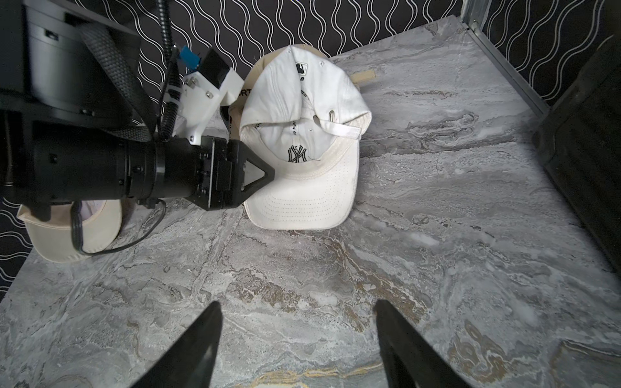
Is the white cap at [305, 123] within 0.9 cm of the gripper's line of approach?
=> no
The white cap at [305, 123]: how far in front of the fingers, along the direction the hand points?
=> The white cap at [305, 123] is 30.4 cm ahead.
